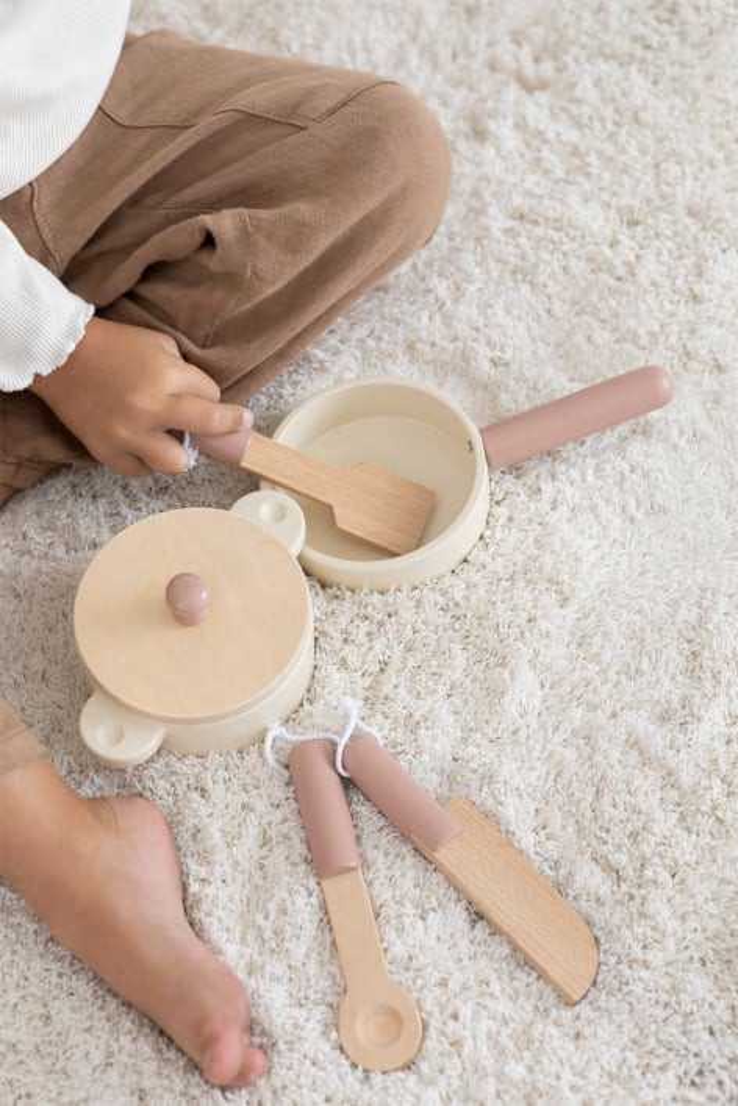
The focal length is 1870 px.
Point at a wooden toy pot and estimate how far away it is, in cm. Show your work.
Pixel: (193, 635)
Endpoints: (108, 763), (277, 500)
Apparent span = sqrt((277 - 108)^2 + (763 - 500)^2) = 313 px
True span ≈ 13.7 cm
Depth = focal length * true span / apparent span = 1870 * 13.7 / 313 = 81.8 cm
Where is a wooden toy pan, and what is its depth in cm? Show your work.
Pixel: (437, 460)
Endpoints: (302, 506), (668, 381)
Apparent span = sqrt((668 - 302)^2 + (506 - 381)^2) = 387 px
True span ≈ 18.6 cm
Depth = focal length * true span / apparent span = 1870 * 18.6 / 387 = 89.9 cm
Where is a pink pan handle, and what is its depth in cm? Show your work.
Pixel: (576, 416)
Endpoints: (485, 452), (671, 380)
Apparent span = sqrt((671 - 485)^2 + (452 - 380)^2) = 199 px
True span ≈ 9.5 cm
Depth = focal length * true span / apparent span = 1870 * 9.5 / 199 = 89.3 cm
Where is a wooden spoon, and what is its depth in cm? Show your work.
Pixel: (351, 919)
Endpoints: (307, 744), (391, 1069)
Apparent span = sqrt((391 - 307)^2 + (1069 - 744)^2) = 336 px
True span ≈ 14.0 cm
Depth = focal length * true span / apparent span = 1870 * 14.0 / 336 = 77.9 cm
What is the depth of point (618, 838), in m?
0.801
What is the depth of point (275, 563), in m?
0.838
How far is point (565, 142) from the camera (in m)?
1.036
